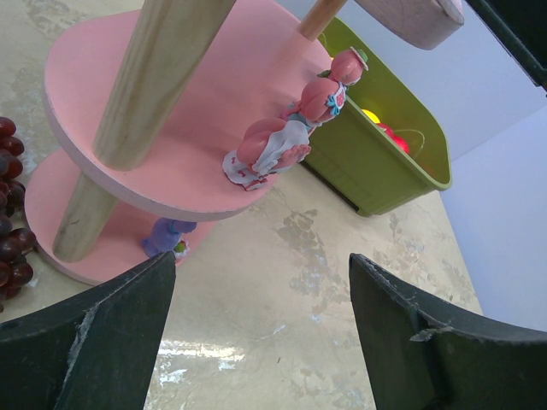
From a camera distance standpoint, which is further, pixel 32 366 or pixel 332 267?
pixel 332 267

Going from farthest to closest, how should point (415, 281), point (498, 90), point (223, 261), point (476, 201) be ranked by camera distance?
point (476, 201) > point (498, 90) > point (415, 281) > point (223, 261)

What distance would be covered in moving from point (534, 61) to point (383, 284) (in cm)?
8.6

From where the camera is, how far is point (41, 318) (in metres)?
0.08

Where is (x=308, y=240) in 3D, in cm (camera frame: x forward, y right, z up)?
(55.9, 5.0, -5.5)

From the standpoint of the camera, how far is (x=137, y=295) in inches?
4.20

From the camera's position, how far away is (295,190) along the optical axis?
1.972 feet

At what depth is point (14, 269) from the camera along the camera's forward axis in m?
0.26

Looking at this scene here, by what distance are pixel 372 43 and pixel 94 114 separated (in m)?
0.70

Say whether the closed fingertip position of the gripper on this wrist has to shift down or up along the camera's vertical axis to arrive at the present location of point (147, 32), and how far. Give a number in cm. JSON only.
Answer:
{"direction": "up", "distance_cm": 9.4}

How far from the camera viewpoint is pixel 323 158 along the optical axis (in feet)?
2.00

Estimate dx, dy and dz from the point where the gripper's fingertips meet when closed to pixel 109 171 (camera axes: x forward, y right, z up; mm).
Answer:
(44, -90, 46)

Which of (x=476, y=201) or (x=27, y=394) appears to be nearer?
(x=27, y=394)

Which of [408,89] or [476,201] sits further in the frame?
[476,201]

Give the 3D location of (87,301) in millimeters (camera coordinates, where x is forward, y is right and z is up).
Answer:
(90, -52, -26)

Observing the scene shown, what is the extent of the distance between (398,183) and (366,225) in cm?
13.0

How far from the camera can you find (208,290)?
0.41 meters

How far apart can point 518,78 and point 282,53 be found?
0.75 meters

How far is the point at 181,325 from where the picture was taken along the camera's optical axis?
0.37m

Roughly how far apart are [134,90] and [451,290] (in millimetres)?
814

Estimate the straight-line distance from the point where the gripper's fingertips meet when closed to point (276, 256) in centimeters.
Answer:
35.5

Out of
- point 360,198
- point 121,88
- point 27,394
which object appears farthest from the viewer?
point 360,198

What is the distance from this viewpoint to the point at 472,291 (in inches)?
32.75

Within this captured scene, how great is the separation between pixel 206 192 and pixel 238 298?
23.7cm

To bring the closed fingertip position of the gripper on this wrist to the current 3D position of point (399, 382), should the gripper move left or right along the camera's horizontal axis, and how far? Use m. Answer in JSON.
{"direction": "right", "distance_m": 0.041}

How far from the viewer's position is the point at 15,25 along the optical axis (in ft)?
1.37

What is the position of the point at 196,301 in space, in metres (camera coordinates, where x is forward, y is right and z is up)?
(0.392, -0.098, -0.111)
